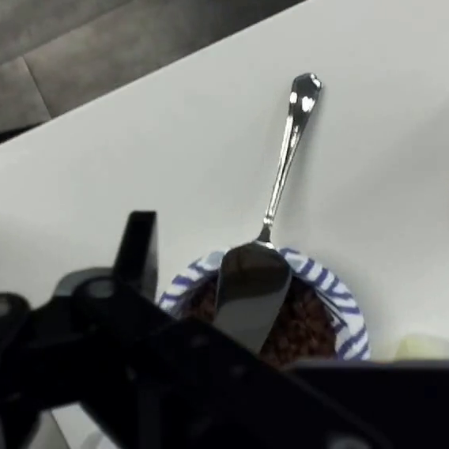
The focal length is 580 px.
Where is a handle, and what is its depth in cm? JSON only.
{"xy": [307, 86], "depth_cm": 40.0}
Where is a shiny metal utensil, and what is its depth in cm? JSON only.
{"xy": [254, 276], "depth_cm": 41.2}
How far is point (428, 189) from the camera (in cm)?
40.2
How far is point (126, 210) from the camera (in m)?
0.430
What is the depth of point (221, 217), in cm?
42.2
